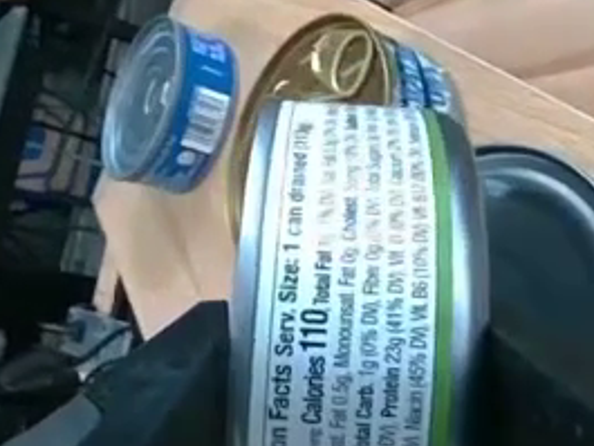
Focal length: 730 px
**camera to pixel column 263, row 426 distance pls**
About 9.3 centimeters

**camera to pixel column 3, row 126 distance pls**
About 93.5 centimeters

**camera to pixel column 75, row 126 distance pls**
About 291.1 centimeters

